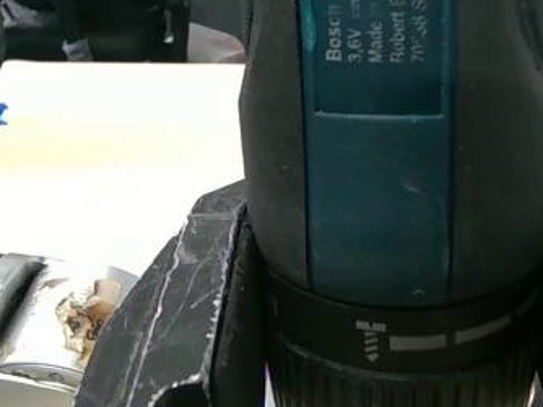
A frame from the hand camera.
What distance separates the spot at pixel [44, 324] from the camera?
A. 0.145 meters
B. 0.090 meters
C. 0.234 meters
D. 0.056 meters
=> C
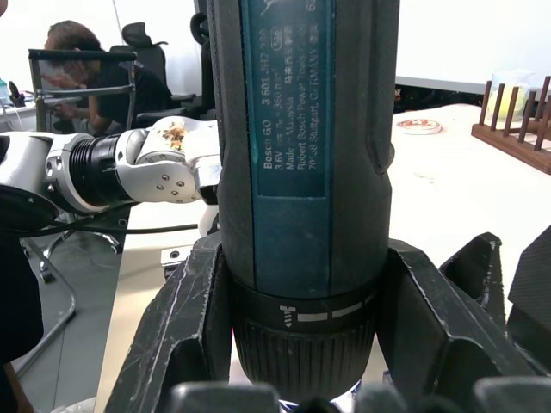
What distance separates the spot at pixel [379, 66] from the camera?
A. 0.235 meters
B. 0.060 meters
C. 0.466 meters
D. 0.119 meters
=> B
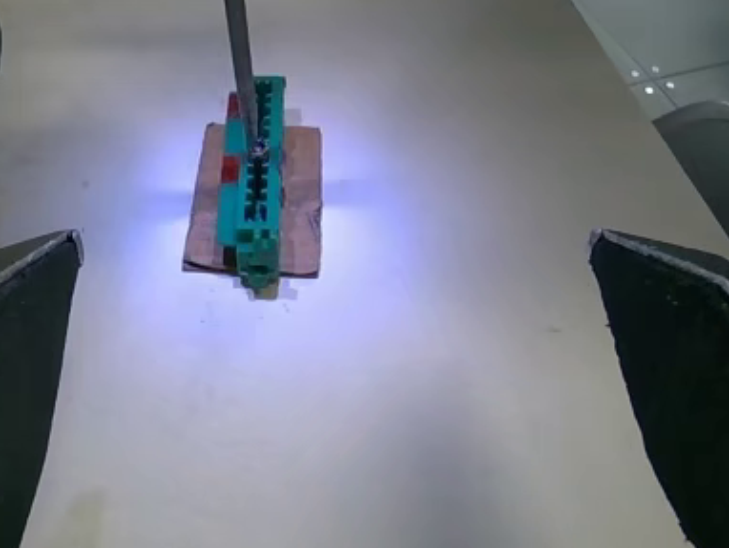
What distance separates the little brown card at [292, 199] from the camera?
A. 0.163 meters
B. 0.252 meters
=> A
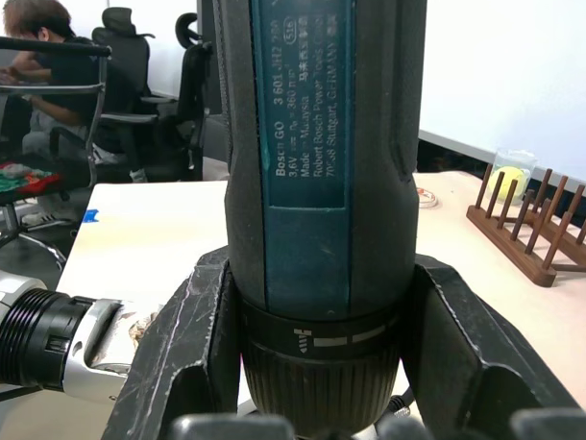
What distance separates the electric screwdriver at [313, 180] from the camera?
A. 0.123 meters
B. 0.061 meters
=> B
